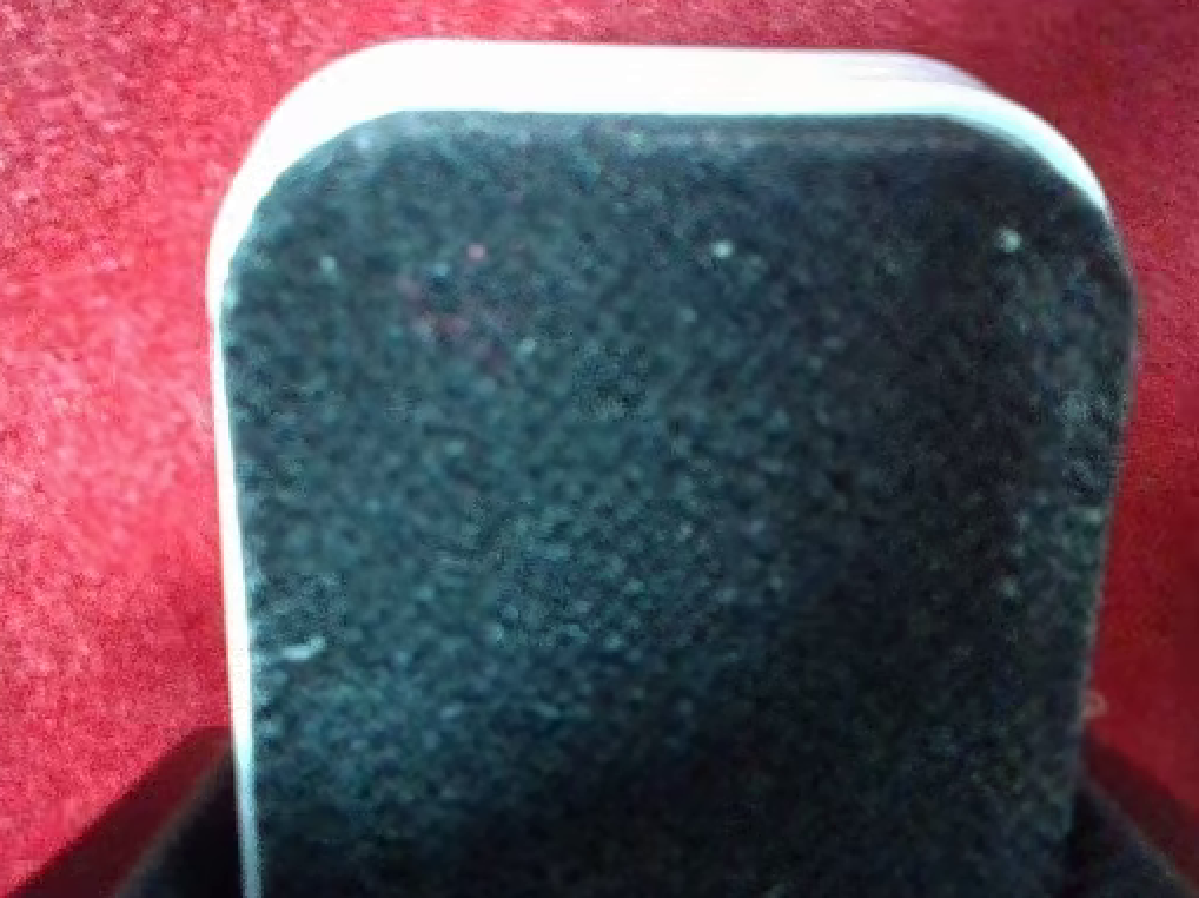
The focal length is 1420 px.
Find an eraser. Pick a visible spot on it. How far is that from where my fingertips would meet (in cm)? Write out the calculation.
Where the fingertips would meet: pixel (624, 817), depth: about 12.4 cm
Eraser: pixel (665, 529), depth: about 8.4 cm
Ahead = object depth - fingertip depth = 8.4 - 12.4 = -4.0 cm
Right of the fingertips: about 0.1 cm
Down from the fingertips: about -2.7 cm
Total distance = sqrt(ahead^2 + right^2 + down^2) = sqrt((-4.0)^2 + 0.1^2 + (-2.7)^2) = 4.8 cm
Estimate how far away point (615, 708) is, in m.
0.09
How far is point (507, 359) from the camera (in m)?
0.08
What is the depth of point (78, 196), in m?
0.16
